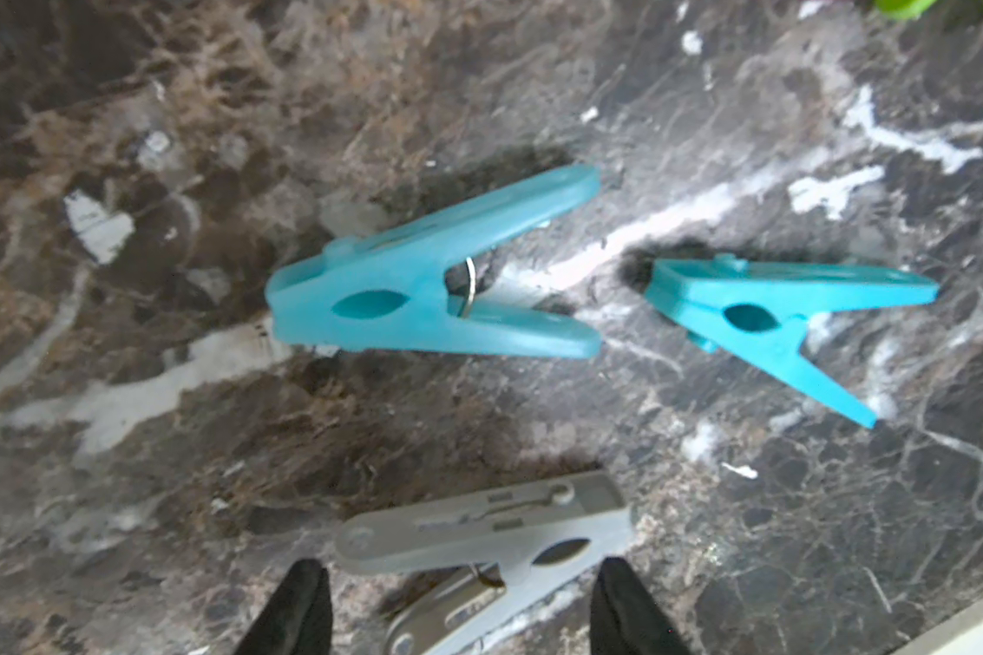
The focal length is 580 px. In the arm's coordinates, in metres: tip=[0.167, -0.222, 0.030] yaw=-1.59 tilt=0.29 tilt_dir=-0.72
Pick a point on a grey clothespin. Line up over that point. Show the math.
Grey clothespin: at (484, 561)
Spot straight below the gripper: (447, 549)
Offset right in the image ≈ 0.007 m
Offset up in the image ≈ -0.004 m
Image right, in the arm's axes = (cos(yaw), sin(yaw)) = (cos(-1.59), sin(-1.59)) = (-0.019, -1.000)
Image up, in the arm's axes = (-sin(yaw), cos(yaw)) = (1.000, -0.019)
Move = offset right × image right + offset up × image up = 0.007 × (-0.019, -1.000) + (-0.004) × (1.000, -0.019) = (-0.004, -0.007) m
Goal = tip + move = (0.167, -0.222) + (-0.004, -0.007) = (0.163, -0.229) m
Length of the move = √((-0.004)² + (-0.007)²) = 0.008 m
Lined up already (within 0.02 m)? 0.008 < 0.02, so yes
